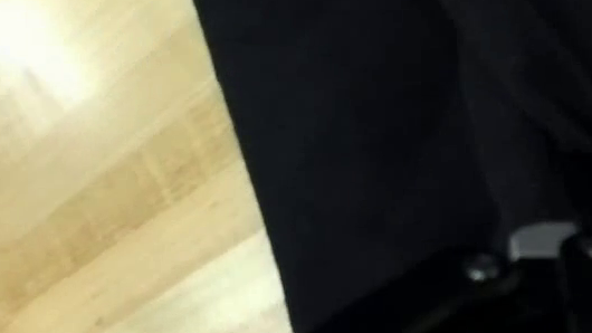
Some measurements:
Q: What's the camera's distance to the black fabric at [545, 69] in m? Number only.
A: 0.165
Q: Has point [163, 331] got more than 0.62 meters of space between it and the camera?
A: no
Q: How far is point [120, 184] from where the picture was taken in m? Number only.
A: 0.337
Q: I want to know how far point [85, 234] is from the camera. Answer in m. Number only.
A: 0.349
